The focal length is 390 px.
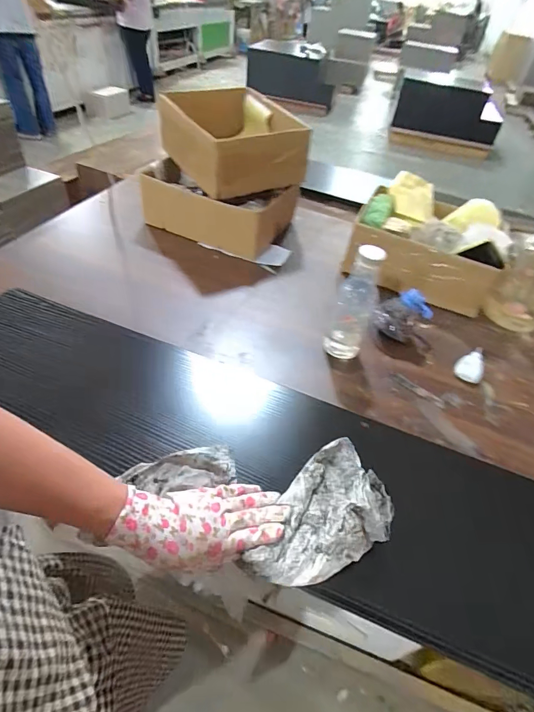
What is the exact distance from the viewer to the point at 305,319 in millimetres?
757

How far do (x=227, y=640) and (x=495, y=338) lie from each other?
1034 millimetres

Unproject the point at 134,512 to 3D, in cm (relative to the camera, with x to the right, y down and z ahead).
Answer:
(-13.8, 16.1, 40.9)

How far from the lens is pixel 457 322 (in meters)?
0.83

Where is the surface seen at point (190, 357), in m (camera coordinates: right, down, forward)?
(-0.126, 0.001, 0.639)

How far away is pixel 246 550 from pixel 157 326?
1.437 feet

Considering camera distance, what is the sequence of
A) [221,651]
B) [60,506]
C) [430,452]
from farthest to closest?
1. [221,651]
2. [430,452]
3. [60,506]

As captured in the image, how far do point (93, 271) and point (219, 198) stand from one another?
321mm

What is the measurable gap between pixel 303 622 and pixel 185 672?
330 millimetres

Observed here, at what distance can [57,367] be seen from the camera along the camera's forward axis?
0.60 m

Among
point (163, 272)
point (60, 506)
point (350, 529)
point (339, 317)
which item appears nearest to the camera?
point (60, 506)

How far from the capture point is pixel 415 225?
2.829 ft

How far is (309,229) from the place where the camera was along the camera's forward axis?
104.5 centimetres

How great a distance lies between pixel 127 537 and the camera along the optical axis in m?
0.40

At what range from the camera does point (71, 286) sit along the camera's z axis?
0.79 metres

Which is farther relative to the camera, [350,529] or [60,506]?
[350,529]

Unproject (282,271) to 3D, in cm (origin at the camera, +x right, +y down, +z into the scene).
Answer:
(3.7, -19.7, 89.7)

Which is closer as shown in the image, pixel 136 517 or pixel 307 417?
pixel 136 517

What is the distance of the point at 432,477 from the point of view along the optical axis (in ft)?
1.91

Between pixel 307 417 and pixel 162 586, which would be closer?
pixel 307 417

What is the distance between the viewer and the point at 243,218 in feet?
2.85

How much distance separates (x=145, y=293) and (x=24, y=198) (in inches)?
41.09

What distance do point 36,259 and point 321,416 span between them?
0.71 metres
